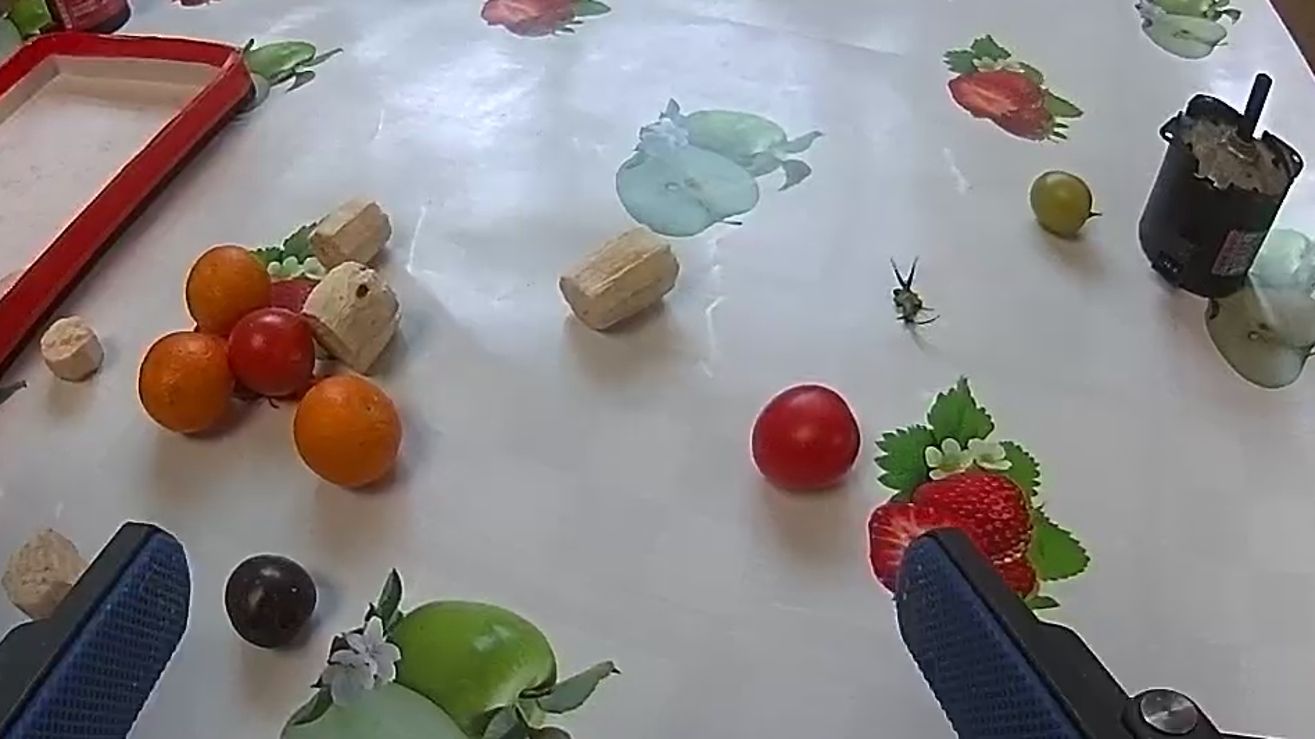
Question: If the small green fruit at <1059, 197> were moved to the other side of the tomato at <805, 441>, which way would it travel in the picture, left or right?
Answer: left

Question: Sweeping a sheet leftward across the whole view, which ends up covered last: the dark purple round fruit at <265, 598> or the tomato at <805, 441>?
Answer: the dark purple round fruit

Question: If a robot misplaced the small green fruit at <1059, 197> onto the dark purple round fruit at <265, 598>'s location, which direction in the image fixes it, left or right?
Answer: right

